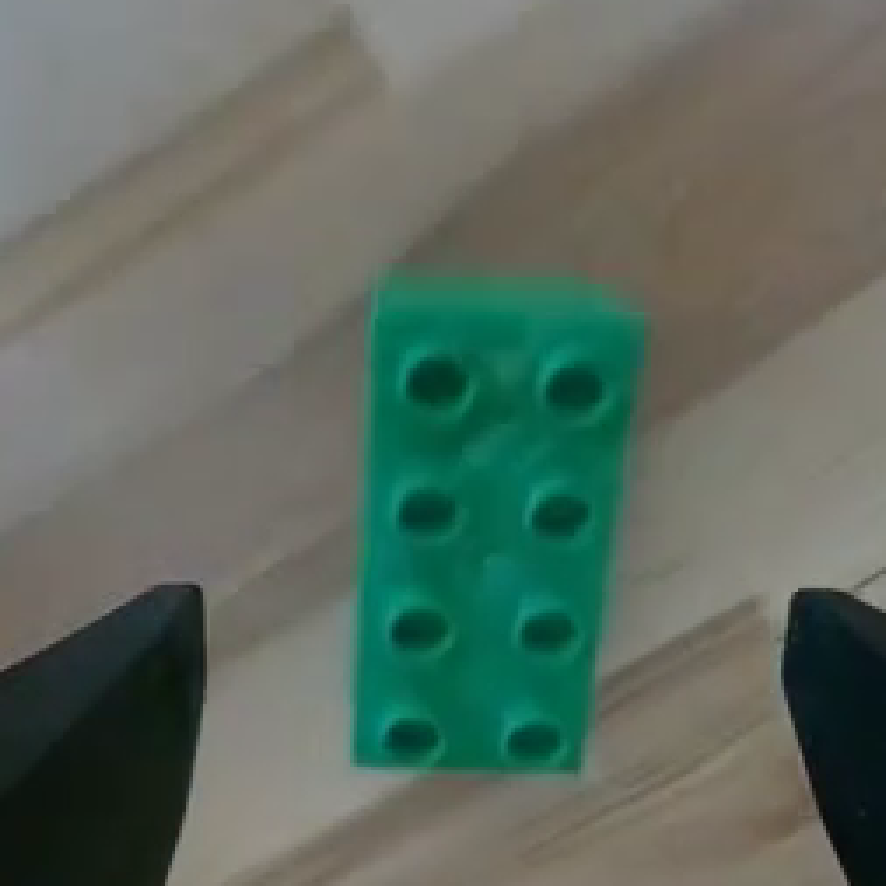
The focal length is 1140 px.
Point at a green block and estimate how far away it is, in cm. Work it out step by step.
Pixel: (502, 355)
Endpoints: (366, 520), (611, 533)
Span in the image = sqrt((611 - 366)^2 + (533 - 520)^2) = 245 px
Physical span: about 2.9 cm
Depth = focal length * physical span / span in the image = 1140 * 2.9 / 245 = 13.5 cm
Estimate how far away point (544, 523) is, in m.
0.13
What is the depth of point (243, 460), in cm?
15.4
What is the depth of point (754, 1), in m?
0.14
